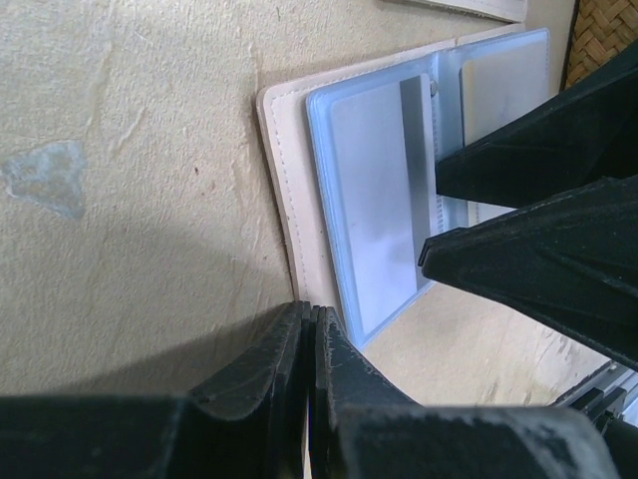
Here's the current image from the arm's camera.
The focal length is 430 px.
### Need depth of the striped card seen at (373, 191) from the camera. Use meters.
0.154

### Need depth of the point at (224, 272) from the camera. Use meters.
0.131

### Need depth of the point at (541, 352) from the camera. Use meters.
0.330

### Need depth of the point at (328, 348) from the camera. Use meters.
0.099

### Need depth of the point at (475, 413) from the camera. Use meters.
0.032

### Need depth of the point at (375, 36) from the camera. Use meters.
0.148

